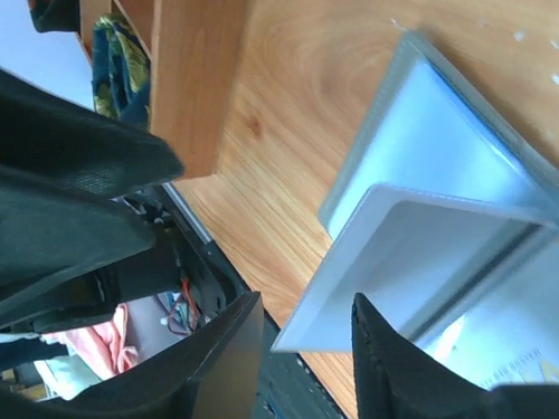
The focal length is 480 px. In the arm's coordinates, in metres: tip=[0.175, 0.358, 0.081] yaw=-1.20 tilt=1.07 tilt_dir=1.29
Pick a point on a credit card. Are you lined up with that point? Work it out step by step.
Credit card: pixel (400, 255)
Where the gripper would land, going straight down: (318, 298)
Gap right in the image ≈ 0.018 m
Gap up in the image ≈ 0.017 m
Image right, in the arm's axes = (cos(yaw), sin(yaw)) = (cos(-1.20), sin(-1.20)) = (0.362, -0.932)
Image up, in the arm's axes = (-sin(yaw), cos(yaw)) = (0.932, 0.362)
Move = gap right × image right + gap up × image up = 0.018 × (0.362, -0.932) + 0.017 × (0.932, 0.362) = (0.022, -0.011) m
Goal = tip + move = (0.175, 0.358) + (0.022, -0.011) = (0.197, 0.347) m
Length of the move = √(0.022² + (-0.011)²) = 0.025 m
Lined up (within 0.02 m)? 0.025 ≥ 0.02, so no
